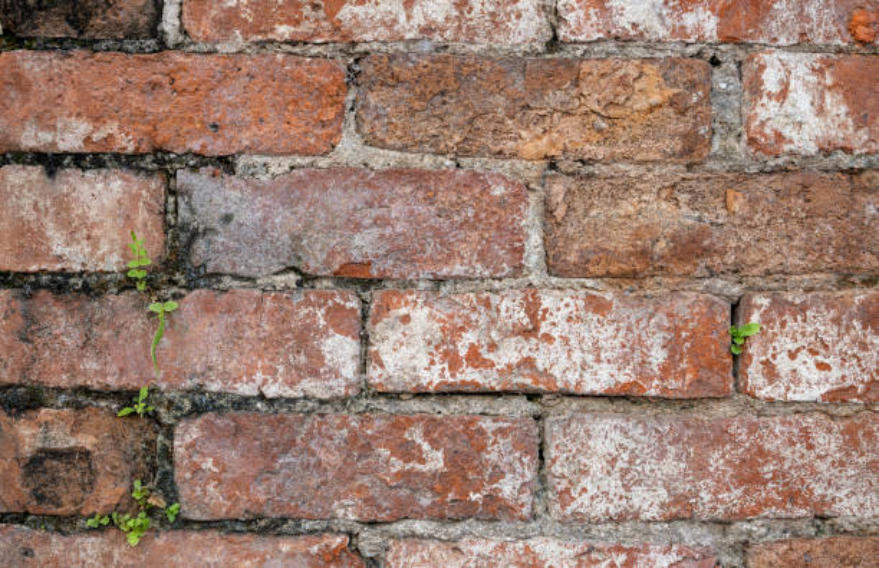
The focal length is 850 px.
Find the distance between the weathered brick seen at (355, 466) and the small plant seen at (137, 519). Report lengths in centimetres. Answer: Close to 13.7cm.
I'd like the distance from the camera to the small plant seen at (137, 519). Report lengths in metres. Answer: Close to 0.517m.
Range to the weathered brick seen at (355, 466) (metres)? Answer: Roughly 0.518m from the viewpoint.
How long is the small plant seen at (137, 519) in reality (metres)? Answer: 0.057m.
